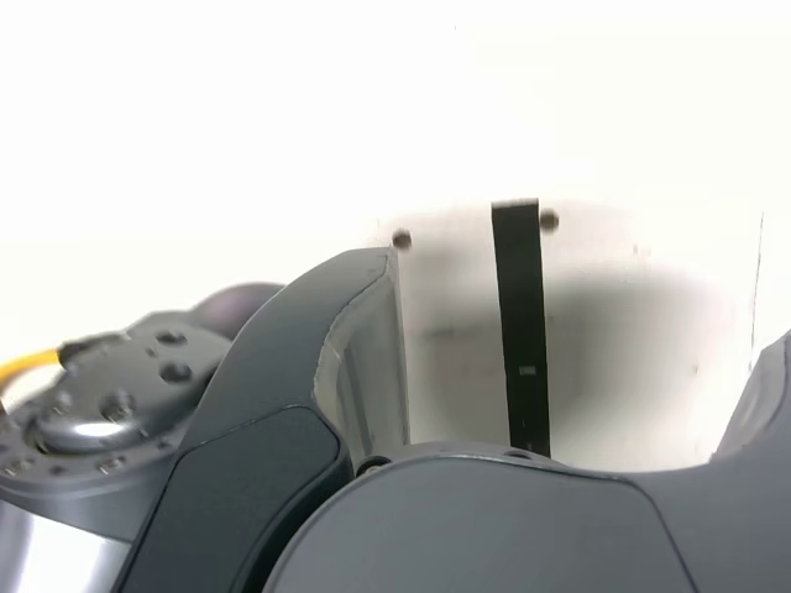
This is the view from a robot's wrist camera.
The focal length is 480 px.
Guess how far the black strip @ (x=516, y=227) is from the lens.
roughly 21.2 centimeters

